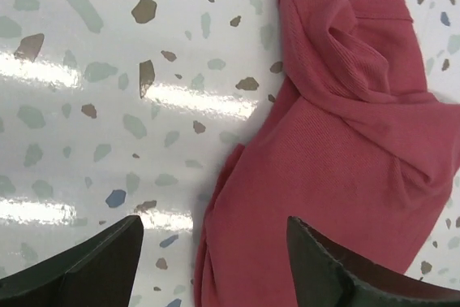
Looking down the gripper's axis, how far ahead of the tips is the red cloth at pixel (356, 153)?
9.5 centimeters
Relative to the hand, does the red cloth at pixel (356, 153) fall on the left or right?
right
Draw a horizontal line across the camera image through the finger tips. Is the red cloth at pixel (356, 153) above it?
yes
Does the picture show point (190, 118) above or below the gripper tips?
above
